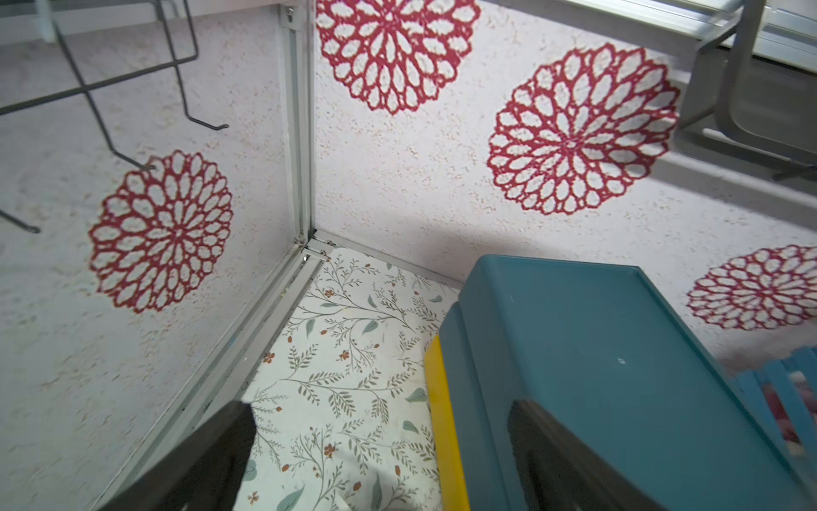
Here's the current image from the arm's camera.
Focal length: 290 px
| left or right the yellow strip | Right. |
